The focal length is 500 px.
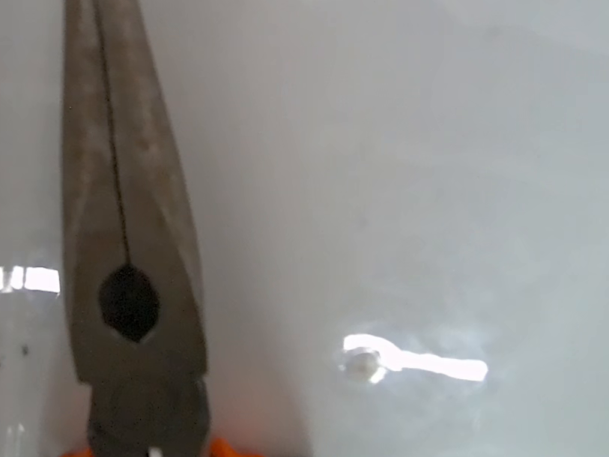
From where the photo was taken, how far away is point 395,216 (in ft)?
0.267

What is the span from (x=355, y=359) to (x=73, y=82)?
0.205ft

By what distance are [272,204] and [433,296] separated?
0.097 feet

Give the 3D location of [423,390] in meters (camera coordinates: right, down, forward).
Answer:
(0.019, 0.026, 0.096)

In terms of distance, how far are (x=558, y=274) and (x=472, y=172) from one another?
22 millimetres

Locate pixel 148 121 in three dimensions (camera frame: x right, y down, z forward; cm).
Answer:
(-2.0, -1.3, 6.1)

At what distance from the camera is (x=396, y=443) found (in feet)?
0.328

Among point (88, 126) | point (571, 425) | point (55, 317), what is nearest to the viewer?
point (88, 126)

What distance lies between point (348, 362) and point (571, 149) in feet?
0.144

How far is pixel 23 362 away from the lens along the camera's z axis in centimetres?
8.1

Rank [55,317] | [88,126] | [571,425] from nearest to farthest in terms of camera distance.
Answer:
1. [88,126]
2. [55,317]
3. [571,425]

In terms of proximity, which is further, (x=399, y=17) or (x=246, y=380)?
(x=246, y=380)

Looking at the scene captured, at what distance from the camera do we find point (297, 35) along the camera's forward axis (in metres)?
0.068

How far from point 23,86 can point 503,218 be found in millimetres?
72

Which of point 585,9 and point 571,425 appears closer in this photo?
point 585,9

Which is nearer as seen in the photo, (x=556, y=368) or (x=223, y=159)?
(x=223, y=159)

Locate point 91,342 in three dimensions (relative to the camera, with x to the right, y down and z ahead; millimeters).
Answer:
(-30, 15, 65)

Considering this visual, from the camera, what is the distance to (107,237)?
6.2cm

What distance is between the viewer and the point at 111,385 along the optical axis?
0.223 feet

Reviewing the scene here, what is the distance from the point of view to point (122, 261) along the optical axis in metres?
0.063

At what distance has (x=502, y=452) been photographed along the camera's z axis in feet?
0.339

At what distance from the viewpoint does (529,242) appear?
8.6 centimetres
